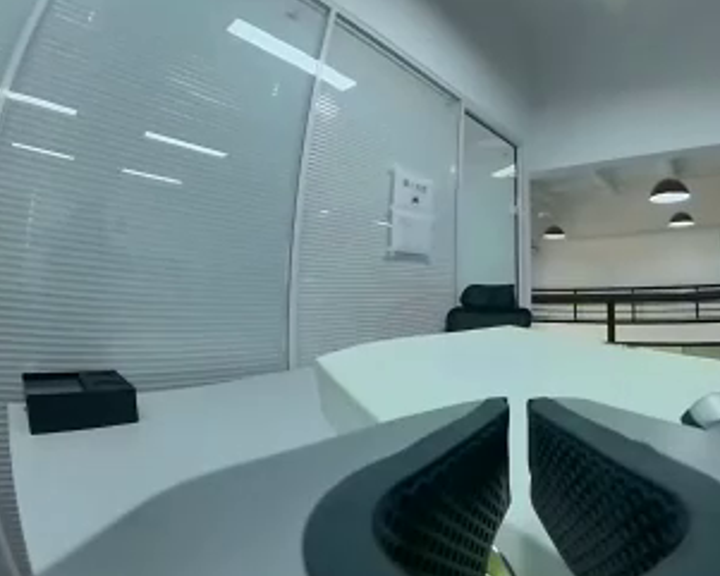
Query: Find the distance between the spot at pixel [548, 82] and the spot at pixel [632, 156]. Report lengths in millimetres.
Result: I get 1078 millimetres.
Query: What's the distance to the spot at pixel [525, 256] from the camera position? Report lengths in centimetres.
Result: Its depth is about 272 centimetres.
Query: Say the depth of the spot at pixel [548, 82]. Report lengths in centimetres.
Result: Approximately 252 centimetres.
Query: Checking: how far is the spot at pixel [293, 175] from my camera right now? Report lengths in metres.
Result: The depth is 1.46 metres.
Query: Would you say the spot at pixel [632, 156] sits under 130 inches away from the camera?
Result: Yes.
